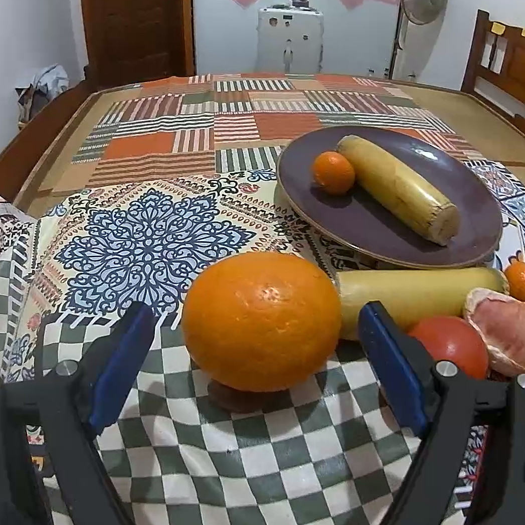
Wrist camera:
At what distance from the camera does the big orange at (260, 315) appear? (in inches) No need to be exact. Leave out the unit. 4
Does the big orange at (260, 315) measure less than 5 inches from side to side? Yes
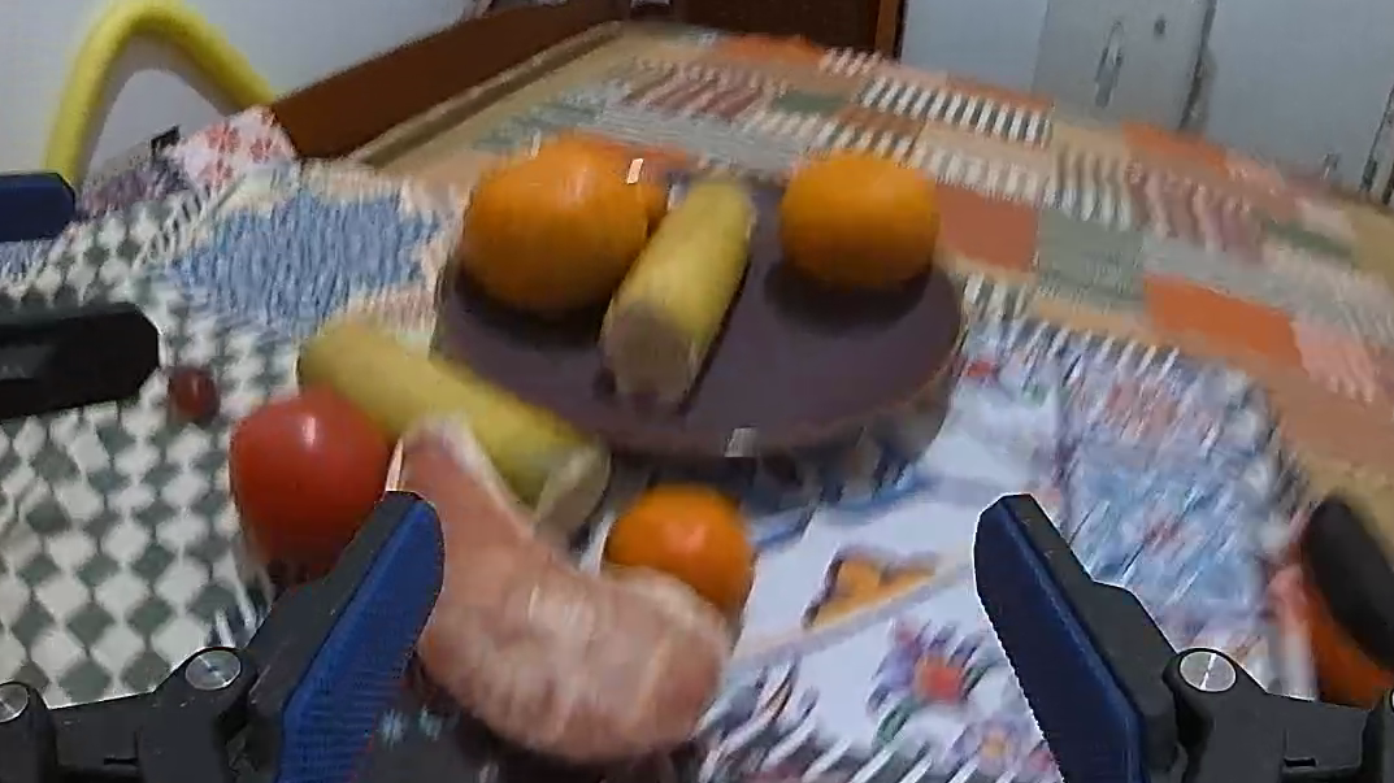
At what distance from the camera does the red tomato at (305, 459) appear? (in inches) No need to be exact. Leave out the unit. 7
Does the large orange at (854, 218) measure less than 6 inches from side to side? Yes
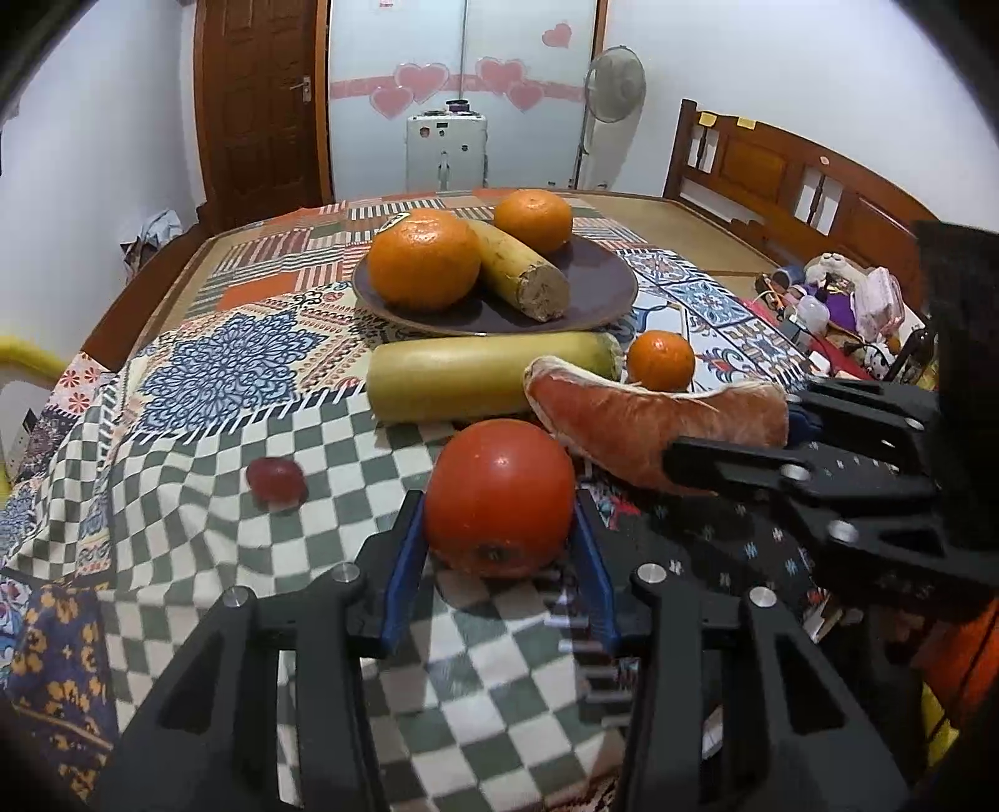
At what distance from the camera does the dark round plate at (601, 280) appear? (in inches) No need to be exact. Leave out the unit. 10
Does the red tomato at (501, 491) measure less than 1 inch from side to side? No
